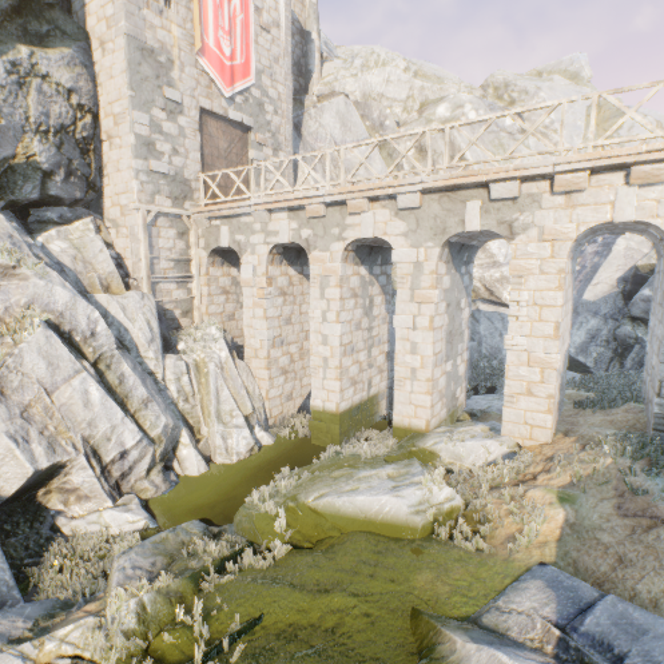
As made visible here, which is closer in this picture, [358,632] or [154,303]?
[358,632]

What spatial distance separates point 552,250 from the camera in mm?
10412

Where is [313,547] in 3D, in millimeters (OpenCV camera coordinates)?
(-374, 4072, 7965)

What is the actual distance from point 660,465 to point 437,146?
23539 mm

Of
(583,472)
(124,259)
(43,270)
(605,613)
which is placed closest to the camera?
(605,613)

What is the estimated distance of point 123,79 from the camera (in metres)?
13.9

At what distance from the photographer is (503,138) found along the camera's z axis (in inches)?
1083

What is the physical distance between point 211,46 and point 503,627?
19.6 metres

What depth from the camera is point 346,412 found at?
47.4 feet

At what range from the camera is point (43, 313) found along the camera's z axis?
1048cm

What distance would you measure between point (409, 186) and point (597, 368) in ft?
47.0

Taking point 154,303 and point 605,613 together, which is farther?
point 154,303

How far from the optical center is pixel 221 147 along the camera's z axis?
17700 mm

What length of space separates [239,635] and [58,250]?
12.0m

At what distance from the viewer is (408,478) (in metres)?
9.15

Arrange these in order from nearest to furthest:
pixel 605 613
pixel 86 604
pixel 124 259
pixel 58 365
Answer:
pixel 605 613 → pixel 86 604 → pixel 58 365 → pixel 124 259

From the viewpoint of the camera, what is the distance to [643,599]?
6.04 meters

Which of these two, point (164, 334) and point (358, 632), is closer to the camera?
point (358, 632)

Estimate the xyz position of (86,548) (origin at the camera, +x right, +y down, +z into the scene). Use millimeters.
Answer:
(-5469, 4815, 8998)

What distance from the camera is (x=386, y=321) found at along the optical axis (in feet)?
54.8

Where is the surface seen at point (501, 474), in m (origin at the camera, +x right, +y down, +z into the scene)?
(3.79, 3.25, 9.88)

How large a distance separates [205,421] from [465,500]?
8.48m

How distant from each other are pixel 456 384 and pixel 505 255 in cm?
1347
